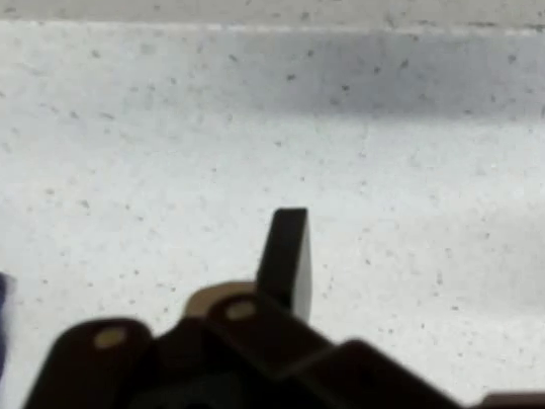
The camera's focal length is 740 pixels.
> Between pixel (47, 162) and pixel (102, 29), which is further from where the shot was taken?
pixel (47, 162)
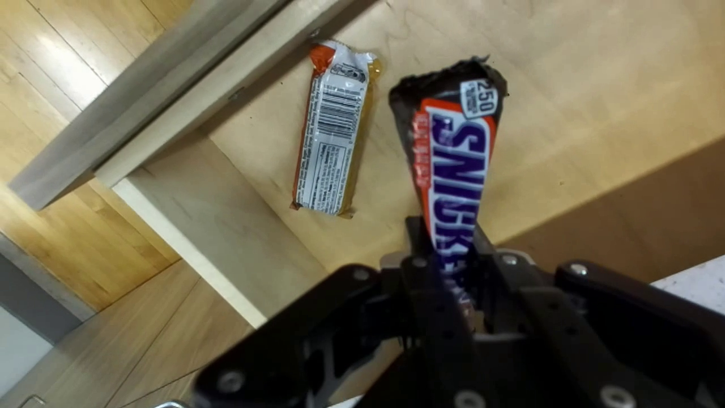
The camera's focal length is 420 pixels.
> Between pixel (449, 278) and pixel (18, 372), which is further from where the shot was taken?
pixel (18, 372)
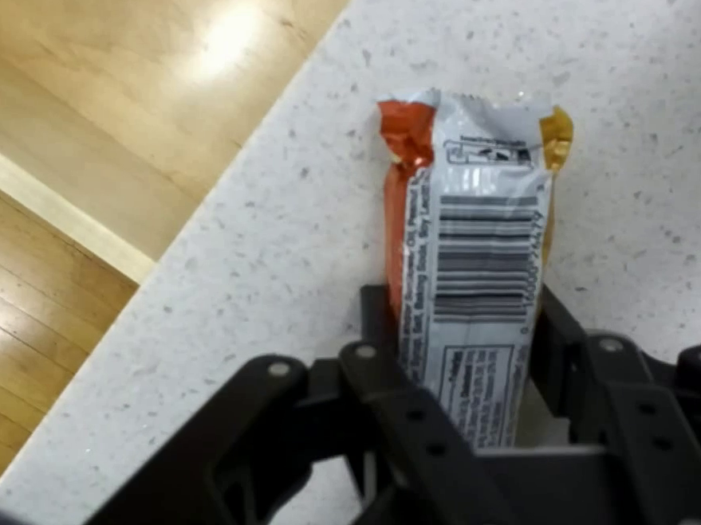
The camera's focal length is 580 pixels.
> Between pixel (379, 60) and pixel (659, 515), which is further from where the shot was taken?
pixel (379, 60)
